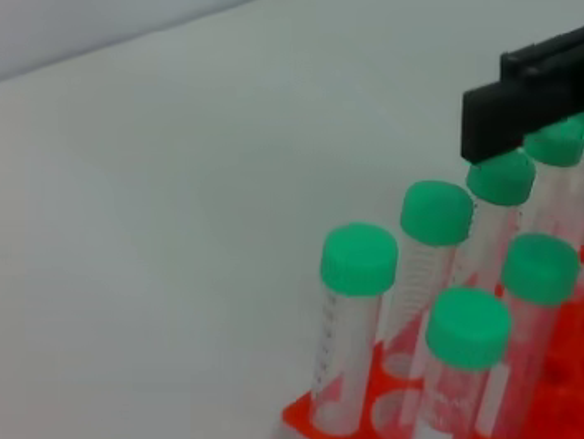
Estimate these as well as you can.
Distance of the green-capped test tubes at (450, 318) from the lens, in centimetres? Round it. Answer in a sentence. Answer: The image puts the green-capped test tubes at (450, 318) at a depth of 25 cm.
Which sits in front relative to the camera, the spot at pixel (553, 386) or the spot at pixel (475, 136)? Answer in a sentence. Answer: Of the spot at pixel (553, 386) and the spot at pixel (475, 136), the one in front from the camera's view is the spot at pixel (475, 136).
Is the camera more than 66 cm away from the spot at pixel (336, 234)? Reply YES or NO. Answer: NO
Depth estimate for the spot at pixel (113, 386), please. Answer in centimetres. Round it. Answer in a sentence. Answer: From the lens, the spot at pixel (113, 386) is about 39 cm away.
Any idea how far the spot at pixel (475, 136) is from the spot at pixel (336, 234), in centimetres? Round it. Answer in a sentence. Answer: Going straight from the spot at pixel (475, 136) to the spot at pixel (336, 234) covers 5 cm.
